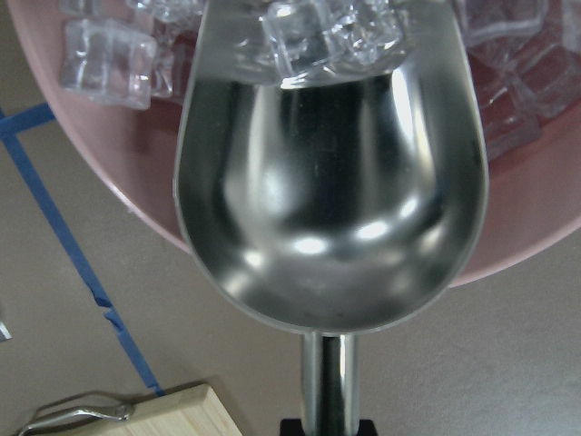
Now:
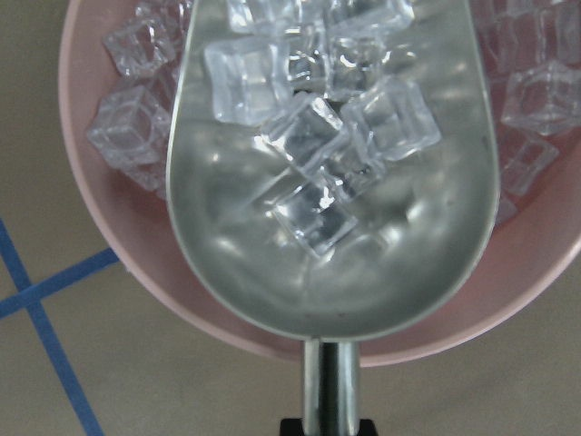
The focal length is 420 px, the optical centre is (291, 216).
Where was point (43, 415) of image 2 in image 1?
[30, 242]
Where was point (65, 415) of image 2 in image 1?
[52, 245]
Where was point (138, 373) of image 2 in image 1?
[121, 218]
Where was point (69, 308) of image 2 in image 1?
[47, 146]
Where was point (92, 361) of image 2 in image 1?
[74, 201]
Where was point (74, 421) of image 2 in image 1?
[61, 251]
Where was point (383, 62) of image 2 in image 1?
out of view
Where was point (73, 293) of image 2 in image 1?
[51, 132]
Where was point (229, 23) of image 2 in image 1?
out of view
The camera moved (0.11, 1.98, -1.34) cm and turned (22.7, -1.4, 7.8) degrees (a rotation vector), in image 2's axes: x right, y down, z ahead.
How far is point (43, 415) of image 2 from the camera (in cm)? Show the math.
Match in image 1: (30, 242)
Lens distortion: small
Without the rotation = (30, 242) rotated by (-22.7, 1.4, -7.8) degrees = (30, 462)
Shift in y = 462 - 415 = 47 px
Pixels from centre = 462 - 216 = 246 px
Depth = (focal length · move down - pixels from centre · move ahead) / shift = (420 · 1.98 - 246 · (-1.34)) / 47 = (831.6 - (-329.64)) / 47 = 1161.24 / 47 = 24.7 cm
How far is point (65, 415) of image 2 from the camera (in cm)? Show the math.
Match in image 1: (52, 245)
Lens distortion: small
Without the rotation = (52, 245) rotated by (-22.7, 1.4, -7.8) degrees = (54, 462)
Shift in y = 462 - 415 = 47 px
Pixels from centre = 462 - 216 = 246 px
Depth = (focal length · move down - pixels from centre · move ahead) / shift = (420 · 1.98 - 246 · (-1.34)) / 47 = (831.6 - (-329.64)) / 47 = 1161.24 / 47 = 24.7 cm
